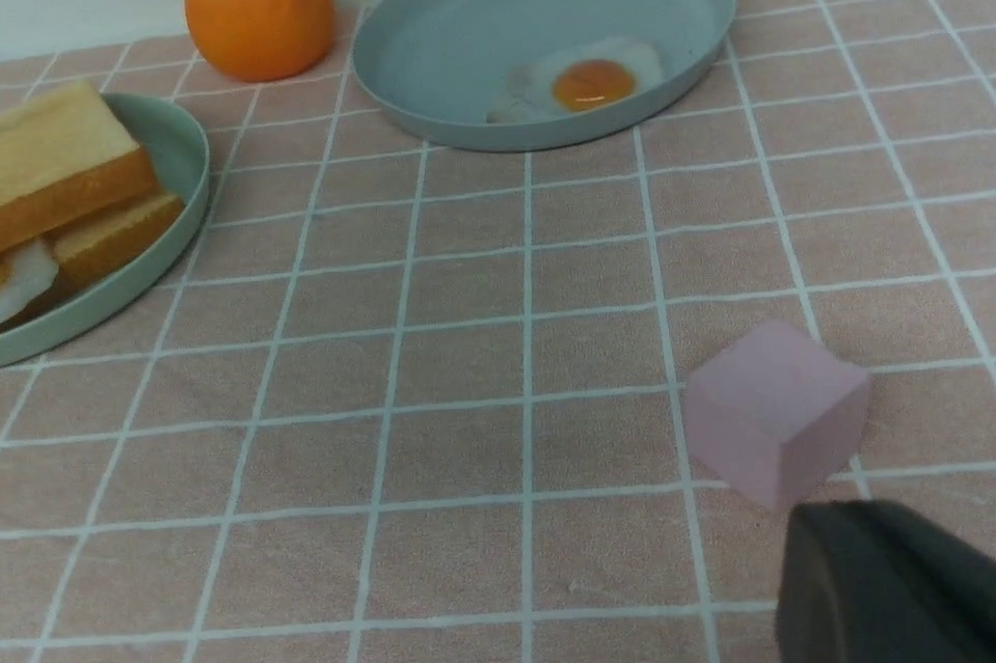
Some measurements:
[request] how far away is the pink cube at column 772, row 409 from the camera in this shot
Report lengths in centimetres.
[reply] I'd say 24.6 centimetres.
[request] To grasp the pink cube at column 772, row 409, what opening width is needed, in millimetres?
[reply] Just about 52 millimetres.
